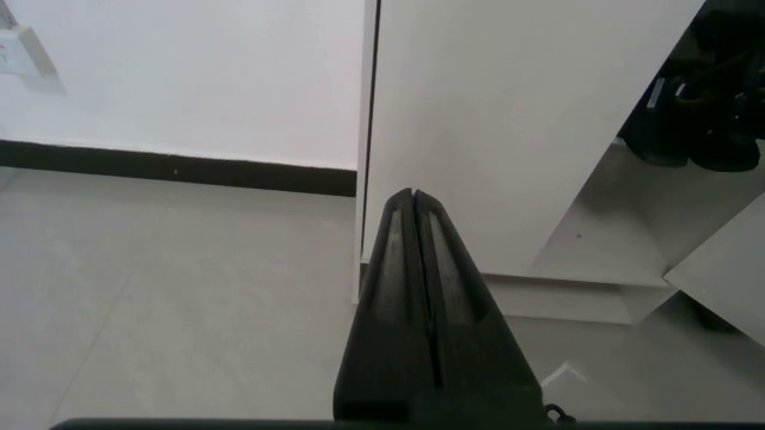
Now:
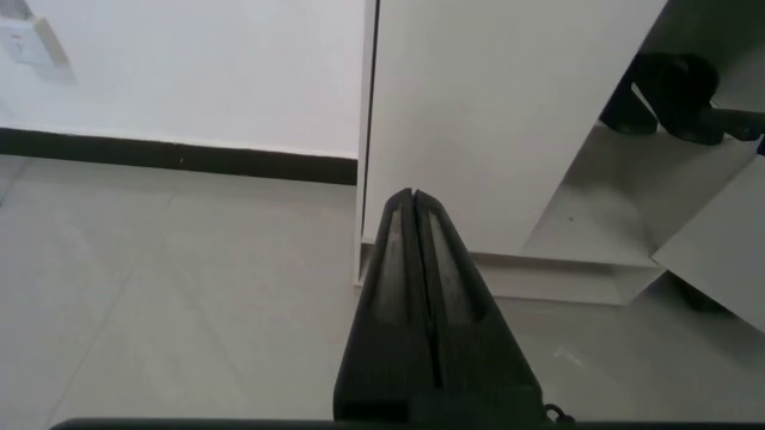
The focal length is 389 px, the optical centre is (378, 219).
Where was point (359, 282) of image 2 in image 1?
[358, 298]
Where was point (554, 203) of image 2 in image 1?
[562, 220]
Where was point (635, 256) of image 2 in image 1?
[646, 276]
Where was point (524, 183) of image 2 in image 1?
[533, 205]
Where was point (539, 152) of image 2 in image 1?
[551, 174]
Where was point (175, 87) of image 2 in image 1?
[167, 98]
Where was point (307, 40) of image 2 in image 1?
[305, 49]
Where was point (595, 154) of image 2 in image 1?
[605, 167]
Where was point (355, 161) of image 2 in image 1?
[355, 172]
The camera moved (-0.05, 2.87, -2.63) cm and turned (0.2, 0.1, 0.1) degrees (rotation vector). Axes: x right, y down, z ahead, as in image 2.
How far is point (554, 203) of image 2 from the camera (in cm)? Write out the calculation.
Match in image 1: (562, 220)
Lens distortion: small
Corrected for the turn = (562, 220) rotated by (-0.2, -0.1, -0.1) degrees = (561, 221)
Disparity in y = 221 - 203 = 18 px
Pixels from centre = 221 - 219 = 2 px
Depth = (focal length * move down - pixels from centre * move ahead) / disparity = (389 * 2.87 - 2 * (-2.63)) / 18 = (1116.43 - (-5.26)) / 18 = 1121.69 / 18 = 62.3 cm
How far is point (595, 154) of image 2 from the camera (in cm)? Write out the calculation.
Match in image 1: (605, 167)
Lens distortion: small
Corrected for the turn = (605, 167) rotated by (-0.2, -0.1, -0.1) degrees = (604, 168)
Disparity in y = 168 - 154 = 14 px
Pixels from centre = 168 - 219 = -51 px
Depth = (focal length * move down - pixels from centre * move ahead) / disparity = (389 * 2.87 - (-51) * (-2.63)) / 14 = (1116.43 - 134.13) / 14 = 982.3 / 14 = 70.2 cm
